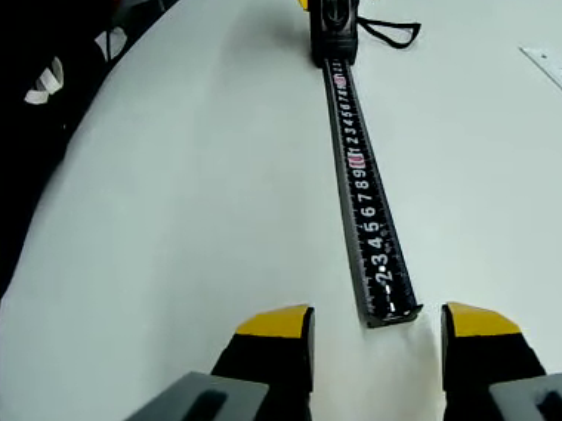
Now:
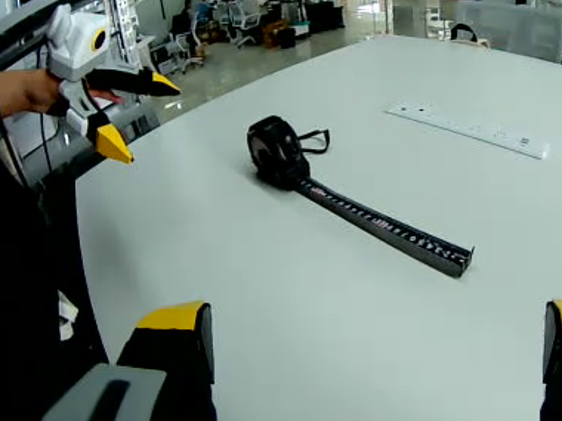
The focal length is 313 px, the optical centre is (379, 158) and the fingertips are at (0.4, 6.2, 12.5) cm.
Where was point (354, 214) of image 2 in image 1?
[341, 128]
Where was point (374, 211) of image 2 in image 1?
[367, 142]
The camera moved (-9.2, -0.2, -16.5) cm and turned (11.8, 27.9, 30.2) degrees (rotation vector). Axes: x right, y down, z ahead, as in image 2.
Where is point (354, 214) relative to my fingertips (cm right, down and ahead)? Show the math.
Same point in image 1: (341, 128)
Lens distortion: small
Corrected for the turn = (341, 128) rotated by (-11.8, -27.9, -30.2) degrees = (174, 266)
Disparity in x = 174 - 354 = -180 px
Pixels from centre = 174 - 379 = -205 px
Depth = (focal length * move right - pixels from centre * move ahead) / disparity = (313 * (-9.2) - (-205) * (-16.5)) / (-180) = (-2879.6 - 3382.5) / (-180) = -6262.1 / (-180) = 34.8 cm
Right of the camera = (x - centre x) * depth / focal length = (354 - 379) * 34.8 / 313 = -2.8 cm
Down from the camera = (y - centre y) * depth / focal length = (214 - 158) * 34.8 / 313 = 6.2 cm
Offset = (right, down, depth) - fingertips = (-2.8, 6.2, 34.8) - (0.4, 6.2, 12.5) = (-3.2, 0.0, 22.3) cm
Between the fingers? no
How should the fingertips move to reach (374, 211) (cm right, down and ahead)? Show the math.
Same point in image 1: (367, 142)
Lens distortion: small
Corrected for the turn = (367, 142) rotated by (-11.8, -27.9, -30.2) degrees = (215, 262)
Disparity in x = 215 - 374 = -159 px
Pixels from centre = 215 - 379 = -164 px
Depth = (focal length * move right - pixels from centre * move ahead) / disparity = (313 * (-9.2) - (-164) * (-16.5)) / (-159) = (-2879.6 - 2706) / (-159) = -5585.6 / (-159) = 35.1 cm
Right of the camera ≈ -0.5 cm
Down from the camera ≈ 6.1 cm
Offset = (right, down, depth) - fingertips = (-0.5, 6.1, 35.1) - (0.4, 6.2, 12.5) = (-0.9, -0.1, 22.6) cm
Between the fingers? no
